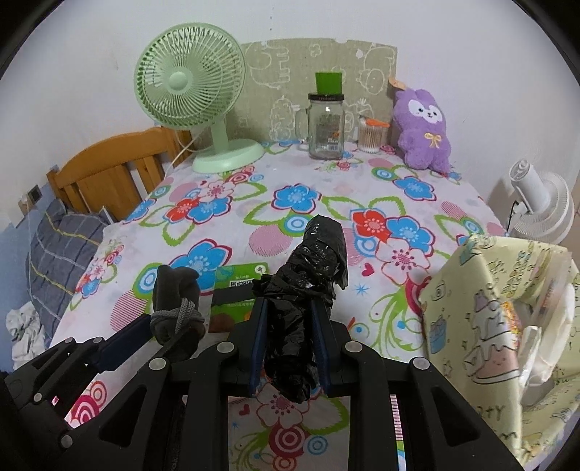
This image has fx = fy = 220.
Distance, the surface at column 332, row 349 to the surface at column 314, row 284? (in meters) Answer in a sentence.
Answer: The surface at column 314, row 284 lies at a distance from the surface at column 332, row 349 of about 0.046 meters.
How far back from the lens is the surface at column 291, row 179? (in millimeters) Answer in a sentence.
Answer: Relative to the camera, the surface at column 291, row 179 sits at a depth of 378 millimeters.
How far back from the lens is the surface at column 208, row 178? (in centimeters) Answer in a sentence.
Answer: In this image, the depth of the surface at column 208, row 178 is roughly 41.9 centimeters.
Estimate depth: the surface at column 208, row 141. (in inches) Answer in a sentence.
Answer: The range from the camera to the surface at column 208, row 141 is 21.9 inches.
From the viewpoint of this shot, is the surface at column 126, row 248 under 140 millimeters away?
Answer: No
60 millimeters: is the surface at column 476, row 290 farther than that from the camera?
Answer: Yes
